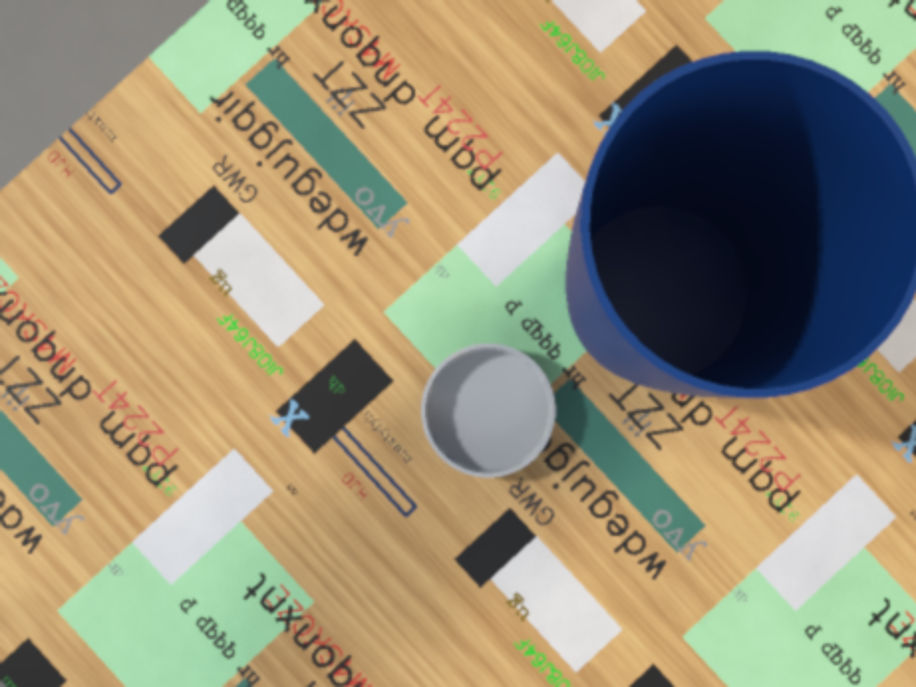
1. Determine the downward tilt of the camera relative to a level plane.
Approximately 85 degrees
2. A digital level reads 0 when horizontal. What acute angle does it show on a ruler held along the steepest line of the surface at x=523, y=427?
Approximately 0 degrees
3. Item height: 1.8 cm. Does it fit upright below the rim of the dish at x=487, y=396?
No
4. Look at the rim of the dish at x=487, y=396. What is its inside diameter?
Approximately 5.4 cm
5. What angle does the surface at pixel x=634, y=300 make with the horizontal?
Approximately 0 degrees
